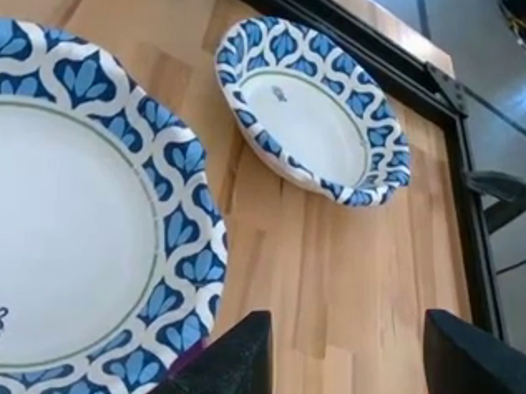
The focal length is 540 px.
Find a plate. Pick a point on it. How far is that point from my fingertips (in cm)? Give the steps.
Where the fingertips would meet: at (354, 329), depth ≈ 10.9 cm
Plate: at (312, 110), depth ≈ 48.2 cm
Forward = object depth − fingertip depth = 48.2 − 10.9 = 37.3 cm
Right of the fingertips ≈ -0.1 cm
Down from the fingertips ≈ -13.2 cm
Straight-line distance = √(forward² + right² + down²) = √(37.3² + (-0.1)² + (-13.2)²) = 39.6 cm
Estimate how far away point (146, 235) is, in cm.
28.5
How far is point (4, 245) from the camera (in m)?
0.26
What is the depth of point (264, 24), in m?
0.44
